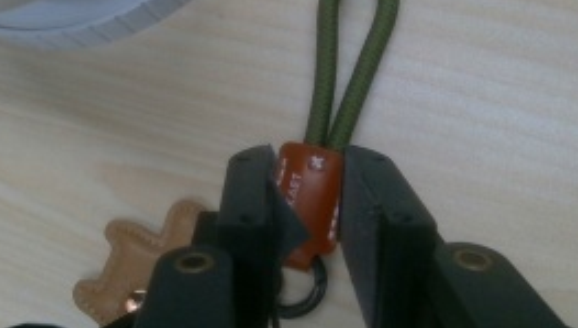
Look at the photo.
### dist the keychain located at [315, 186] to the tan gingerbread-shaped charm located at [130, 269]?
They're about 7.7 cm apart.

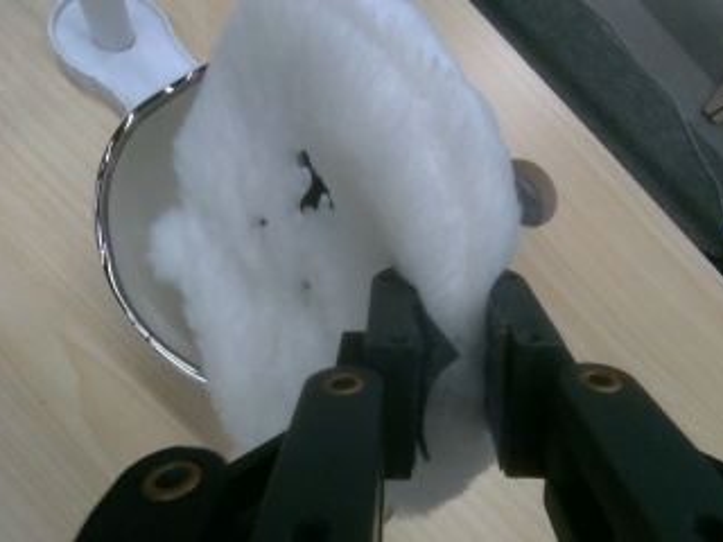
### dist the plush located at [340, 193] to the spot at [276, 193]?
They're about 3.1 cm apart.

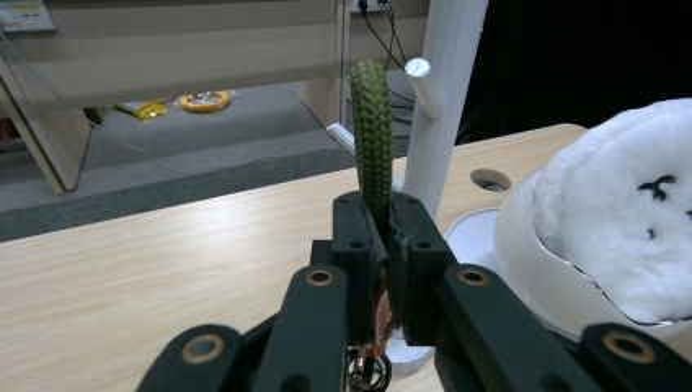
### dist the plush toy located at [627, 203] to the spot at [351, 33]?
They're about 152.2 cm apart.

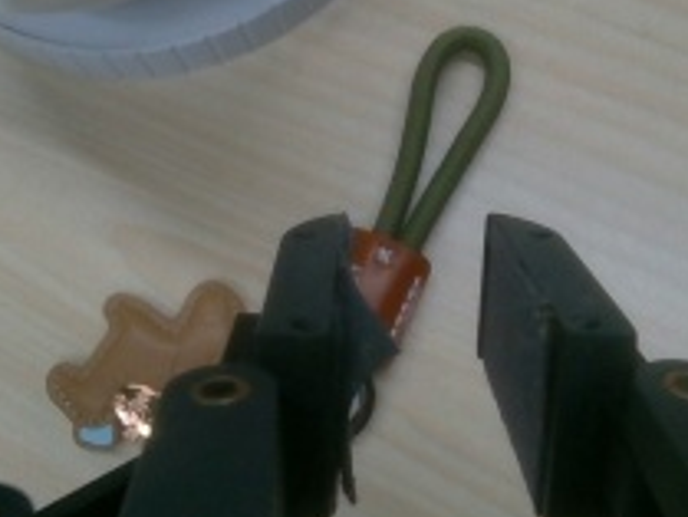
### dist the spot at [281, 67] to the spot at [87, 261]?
They're about 8.2 cm apart.

